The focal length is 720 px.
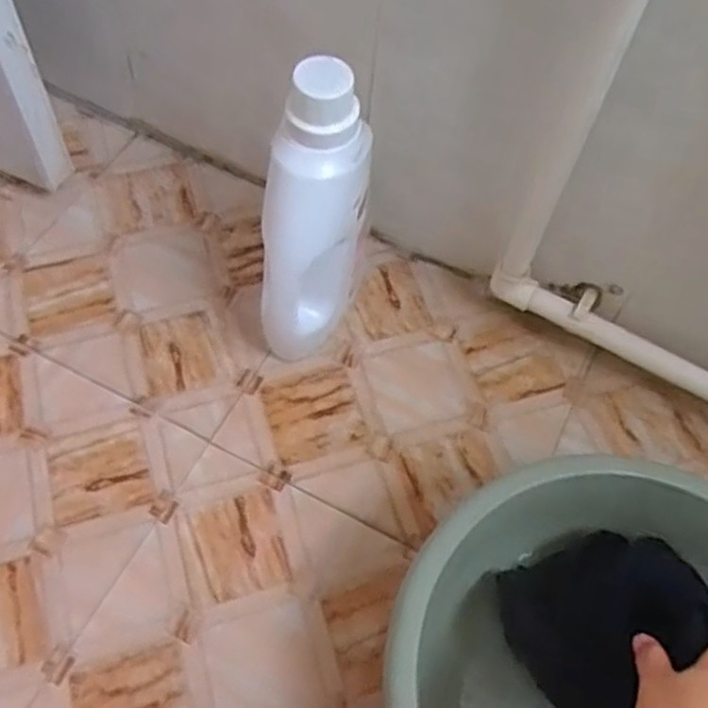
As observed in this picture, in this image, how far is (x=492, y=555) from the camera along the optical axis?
617mm

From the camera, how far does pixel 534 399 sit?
735mm

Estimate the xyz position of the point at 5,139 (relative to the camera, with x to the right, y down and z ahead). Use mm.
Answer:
(-353, -217, 734)

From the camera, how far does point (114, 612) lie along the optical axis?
24.41 inches

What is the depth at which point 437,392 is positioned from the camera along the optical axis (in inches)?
28.65

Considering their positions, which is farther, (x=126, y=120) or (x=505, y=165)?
(x=126, y=120)

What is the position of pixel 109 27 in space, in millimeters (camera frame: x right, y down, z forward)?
(-258, -343, 762)

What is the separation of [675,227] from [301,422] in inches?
15.07

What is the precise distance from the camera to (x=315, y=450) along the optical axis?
0.70m

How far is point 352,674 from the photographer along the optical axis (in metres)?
0.60

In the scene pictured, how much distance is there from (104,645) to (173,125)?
575 millimetres

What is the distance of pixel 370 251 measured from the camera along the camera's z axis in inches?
31.65

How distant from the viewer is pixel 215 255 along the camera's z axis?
0.80m

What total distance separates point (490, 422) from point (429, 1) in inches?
15.09

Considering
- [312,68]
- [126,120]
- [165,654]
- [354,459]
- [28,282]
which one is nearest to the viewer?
[312,68]

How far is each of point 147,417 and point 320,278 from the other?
0.731 feet

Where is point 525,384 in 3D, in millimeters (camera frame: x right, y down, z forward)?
(175, 31, 741)

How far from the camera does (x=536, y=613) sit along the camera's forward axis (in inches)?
22.51

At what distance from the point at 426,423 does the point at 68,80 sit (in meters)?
0.55

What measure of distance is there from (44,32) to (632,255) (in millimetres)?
618

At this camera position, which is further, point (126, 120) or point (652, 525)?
point (126, 120)

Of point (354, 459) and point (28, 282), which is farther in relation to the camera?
point (28, 282)

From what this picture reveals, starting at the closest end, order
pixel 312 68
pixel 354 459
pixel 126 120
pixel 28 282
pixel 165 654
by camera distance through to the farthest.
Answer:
pixel 312 68 → pixel 165 654 → pixel 354 459 → pixel 28 282 → pixel 126 120
